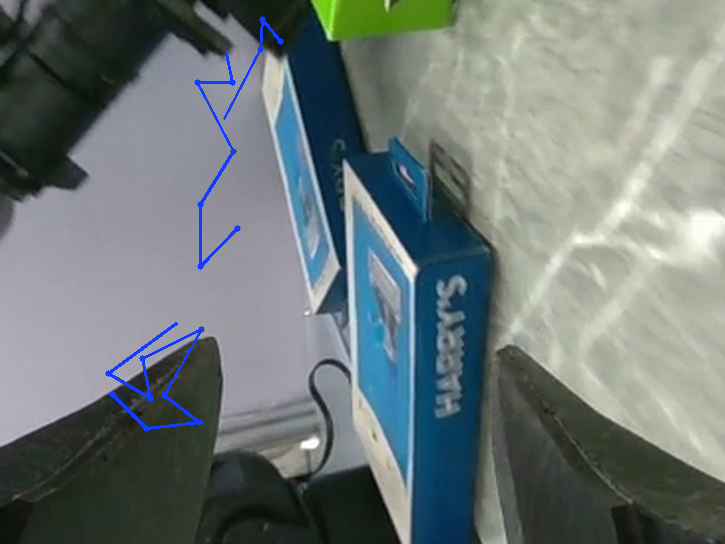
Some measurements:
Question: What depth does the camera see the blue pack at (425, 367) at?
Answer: Roughly 14.0 in.

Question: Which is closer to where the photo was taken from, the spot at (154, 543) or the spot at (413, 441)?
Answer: The spot at (154, 543), I think.

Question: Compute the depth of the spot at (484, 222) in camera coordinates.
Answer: Depth: 13.3 in.

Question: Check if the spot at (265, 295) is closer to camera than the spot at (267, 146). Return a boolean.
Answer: False

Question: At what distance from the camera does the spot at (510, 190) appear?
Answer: Roughly 12.1 in.

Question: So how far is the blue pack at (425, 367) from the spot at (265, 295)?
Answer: Estimated: 16.2 in.

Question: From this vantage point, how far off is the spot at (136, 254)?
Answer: Somewhere near 26.6 in.

